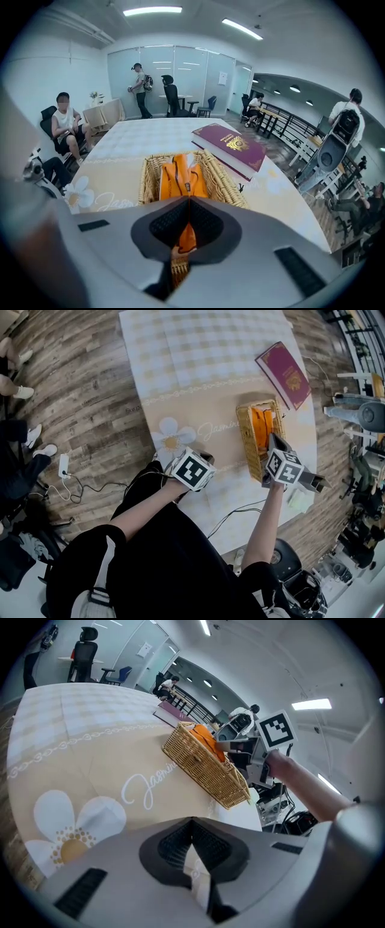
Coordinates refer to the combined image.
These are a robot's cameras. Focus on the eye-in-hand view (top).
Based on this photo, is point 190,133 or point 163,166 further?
point 190,133

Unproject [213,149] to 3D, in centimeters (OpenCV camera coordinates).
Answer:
(7.9, -1.3, 31.9)

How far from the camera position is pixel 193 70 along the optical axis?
93.98 inches

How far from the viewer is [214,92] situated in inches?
116.71

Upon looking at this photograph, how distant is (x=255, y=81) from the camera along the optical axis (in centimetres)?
322.6

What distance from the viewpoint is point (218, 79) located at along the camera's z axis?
2.704 meters

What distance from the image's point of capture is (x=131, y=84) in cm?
217.7

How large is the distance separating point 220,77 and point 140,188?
12.872ft

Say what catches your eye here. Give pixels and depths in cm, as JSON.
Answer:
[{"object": "wicker holder", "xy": [148, 180], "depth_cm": 15.5}, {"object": "maroon booklet", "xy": [231, 144], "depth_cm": 31.0}, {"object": "orange tissue pack", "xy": [180, 175], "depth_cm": 13.4}]

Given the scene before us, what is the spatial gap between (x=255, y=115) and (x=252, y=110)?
19.5cm

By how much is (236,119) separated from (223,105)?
789 mm

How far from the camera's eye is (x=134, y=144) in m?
0.353

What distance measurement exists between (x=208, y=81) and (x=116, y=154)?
3.588 m

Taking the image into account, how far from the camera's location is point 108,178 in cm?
21.5

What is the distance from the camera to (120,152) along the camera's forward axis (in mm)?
302

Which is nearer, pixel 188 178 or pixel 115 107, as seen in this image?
pixel 188 178

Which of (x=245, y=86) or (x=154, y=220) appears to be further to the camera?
(x=245, y=86)

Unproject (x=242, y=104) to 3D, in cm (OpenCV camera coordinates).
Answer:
(223.6, -216.1, 346.8)
